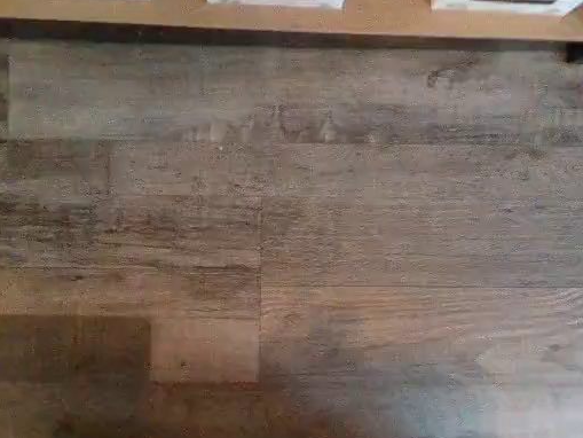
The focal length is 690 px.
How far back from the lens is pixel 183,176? about 68.6 cm
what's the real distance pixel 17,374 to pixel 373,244 about 37.2 cm
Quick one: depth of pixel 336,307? about 68.7 cm
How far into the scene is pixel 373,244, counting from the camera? about 69.0 cm
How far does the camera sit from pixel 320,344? about 68.6 cm
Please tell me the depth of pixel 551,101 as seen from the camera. about 69.7 cm
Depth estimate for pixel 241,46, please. about 69.0 cm
